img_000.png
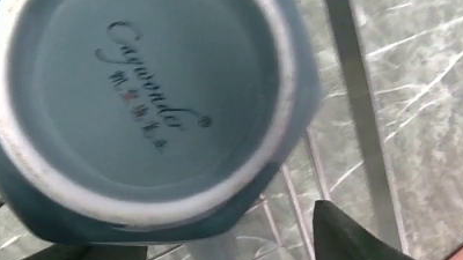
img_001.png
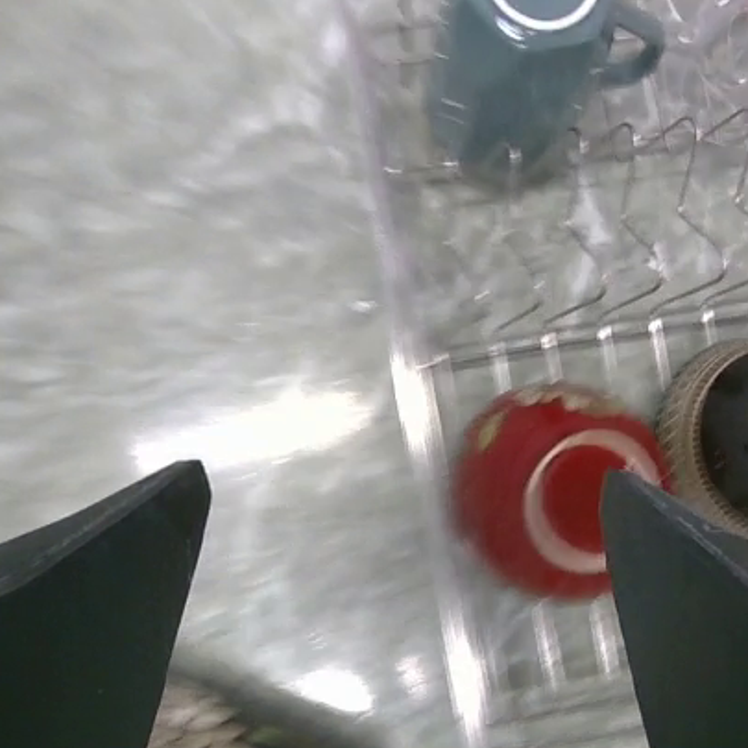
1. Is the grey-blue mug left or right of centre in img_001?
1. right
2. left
1
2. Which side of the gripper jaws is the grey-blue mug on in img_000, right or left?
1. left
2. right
1
